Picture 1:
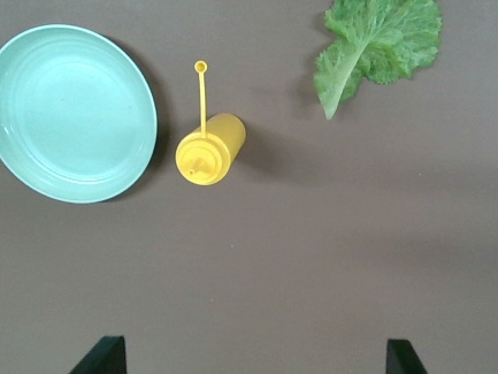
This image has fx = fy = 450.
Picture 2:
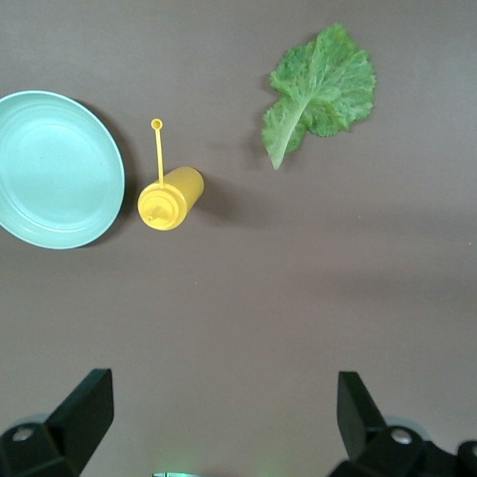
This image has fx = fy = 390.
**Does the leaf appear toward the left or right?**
Right.

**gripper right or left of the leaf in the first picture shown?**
Left.

